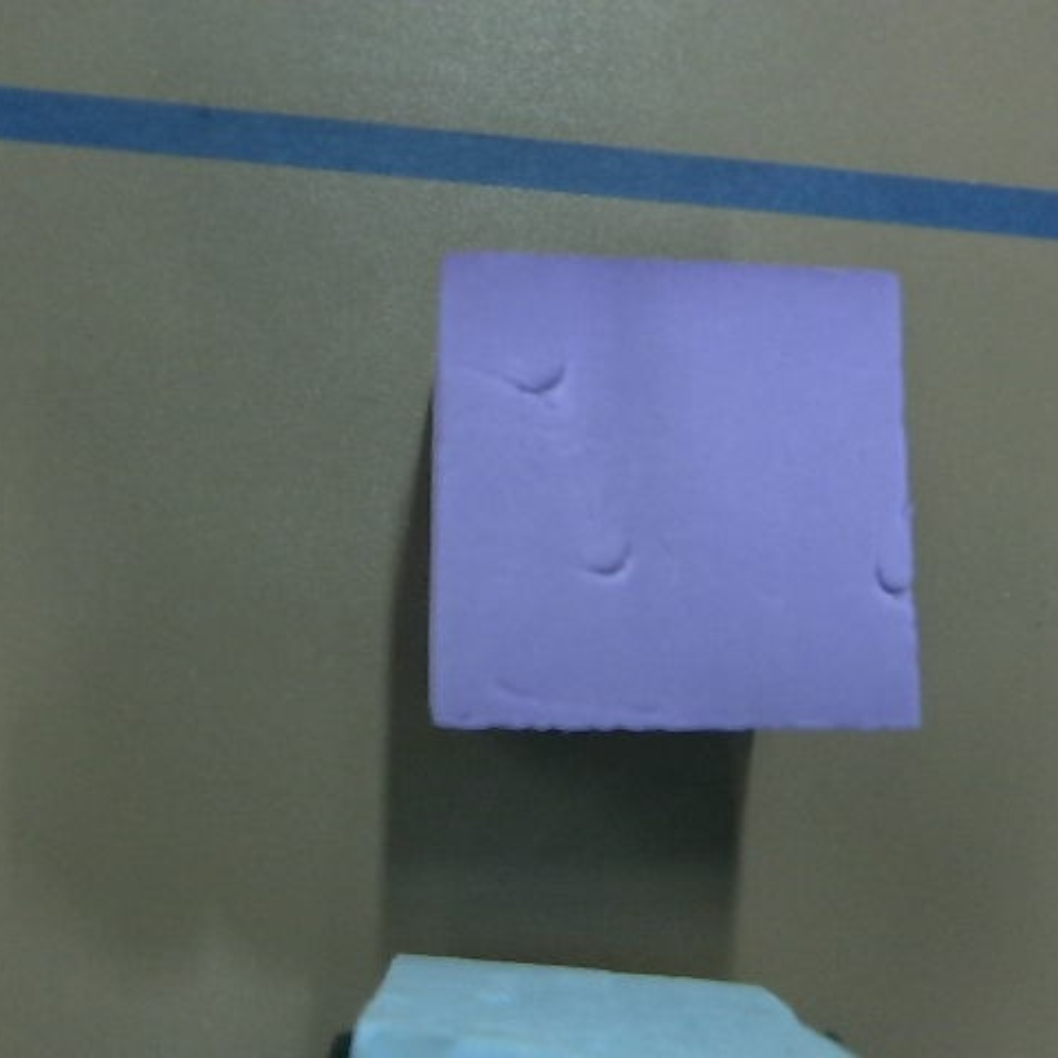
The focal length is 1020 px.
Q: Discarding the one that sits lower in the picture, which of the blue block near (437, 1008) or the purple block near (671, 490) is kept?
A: The purple block
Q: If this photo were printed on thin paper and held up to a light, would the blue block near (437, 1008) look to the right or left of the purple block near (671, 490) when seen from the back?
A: Right
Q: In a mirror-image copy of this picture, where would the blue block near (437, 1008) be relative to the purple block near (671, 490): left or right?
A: Right
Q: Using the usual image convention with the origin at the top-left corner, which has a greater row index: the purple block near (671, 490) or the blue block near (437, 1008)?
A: The blue block
